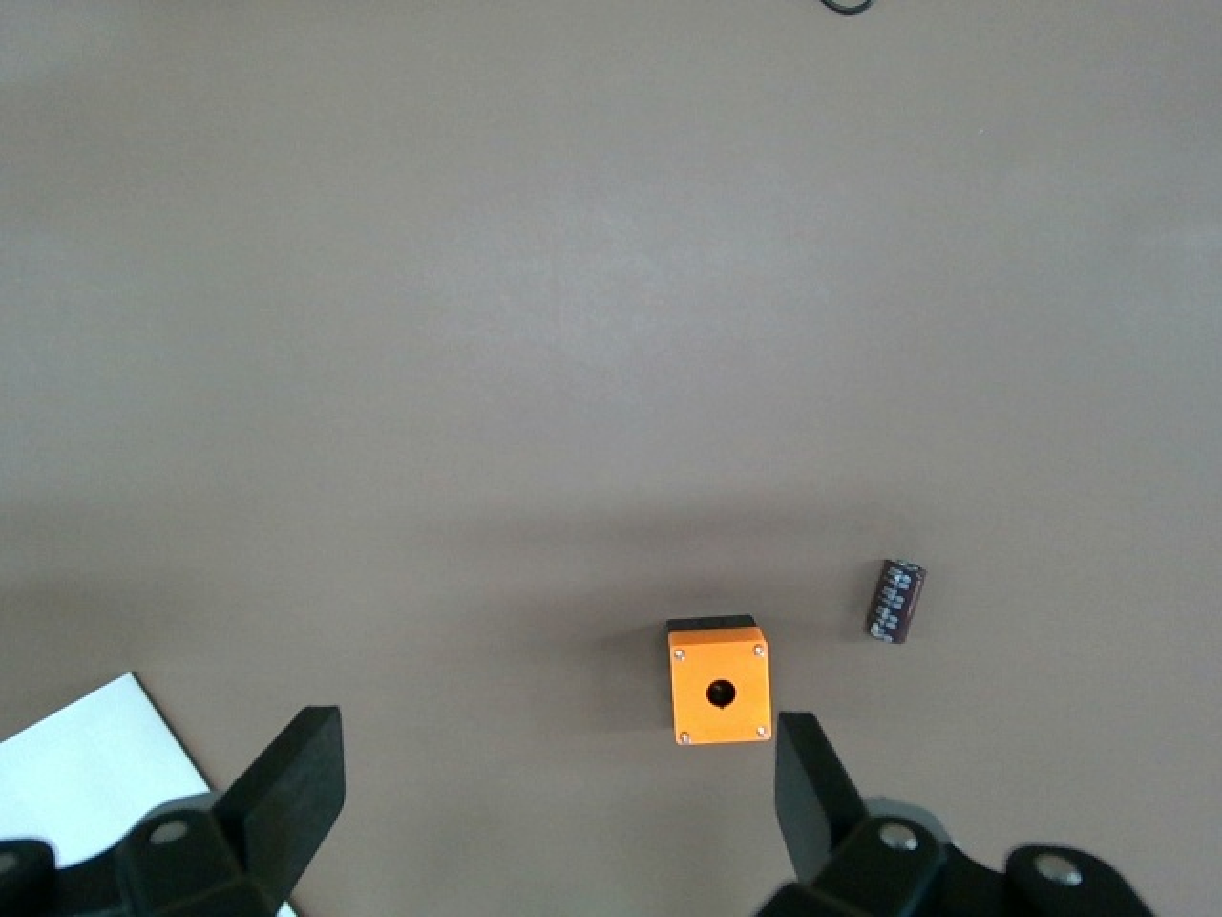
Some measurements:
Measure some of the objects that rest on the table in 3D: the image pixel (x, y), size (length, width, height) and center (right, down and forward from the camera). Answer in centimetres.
1. black cylindrical capacitor: [896, 595], [6.3, 2.7, 2.9], [22.4, 11.1, 58.5] cm

